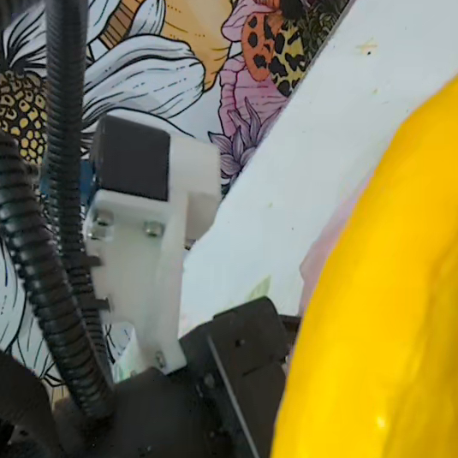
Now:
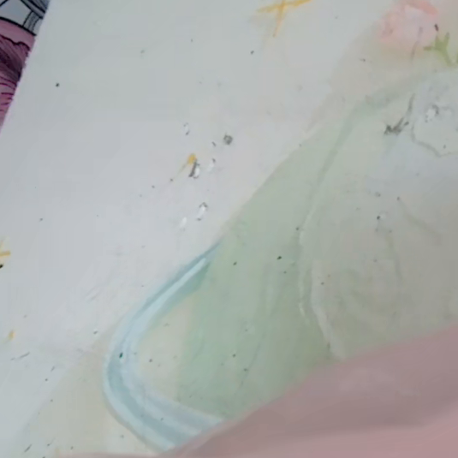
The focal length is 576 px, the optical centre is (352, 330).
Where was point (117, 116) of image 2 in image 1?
out of view
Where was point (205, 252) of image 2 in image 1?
out of view
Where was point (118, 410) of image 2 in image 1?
hidden
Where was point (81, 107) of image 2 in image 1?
out of view
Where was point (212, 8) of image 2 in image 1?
out of view
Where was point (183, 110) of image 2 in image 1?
out of view
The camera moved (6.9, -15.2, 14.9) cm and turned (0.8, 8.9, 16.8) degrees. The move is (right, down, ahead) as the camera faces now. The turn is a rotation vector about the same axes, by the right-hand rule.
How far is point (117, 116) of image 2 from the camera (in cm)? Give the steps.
Same point in image 1: out of view, so can't triangulate
Estimated depth ≈ 30.1 cm
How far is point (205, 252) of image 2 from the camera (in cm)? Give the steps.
Same point in image 1: out of view, so can't triangulate
Estimated depth ≈ 24.5 cm
